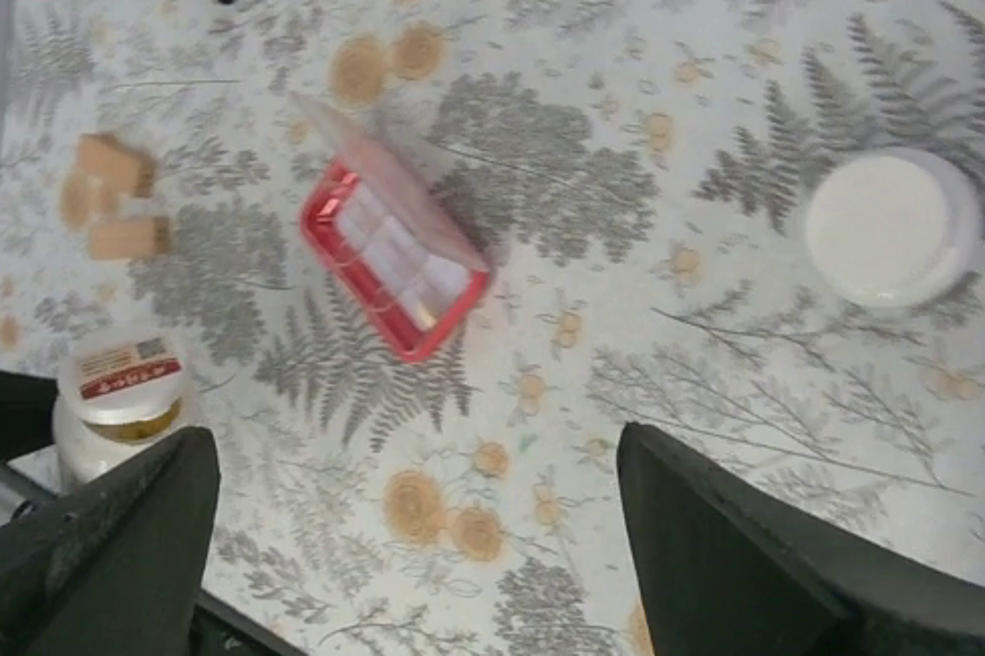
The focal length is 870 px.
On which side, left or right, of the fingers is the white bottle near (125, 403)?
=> Left
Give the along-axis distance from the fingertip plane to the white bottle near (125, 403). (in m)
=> Approximately 0.073 meters
